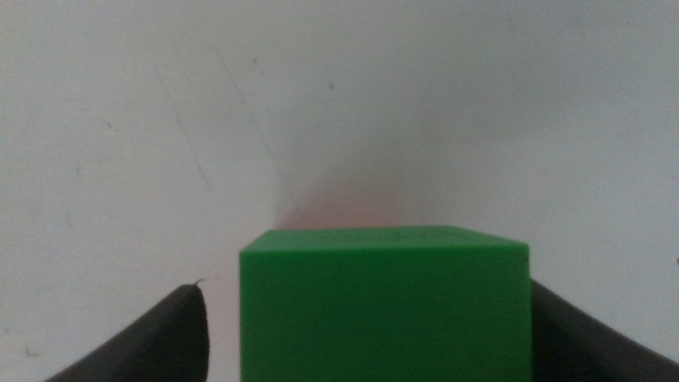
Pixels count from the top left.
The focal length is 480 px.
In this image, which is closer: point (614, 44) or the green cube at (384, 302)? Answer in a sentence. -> The green cube at (384, 302) is nearer the lens.
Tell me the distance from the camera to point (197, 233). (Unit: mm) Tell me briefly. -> Close to 177 millimetres.
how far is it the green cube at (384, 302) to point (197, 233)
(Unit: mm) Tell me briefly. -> Estimated: 107 millimetres.
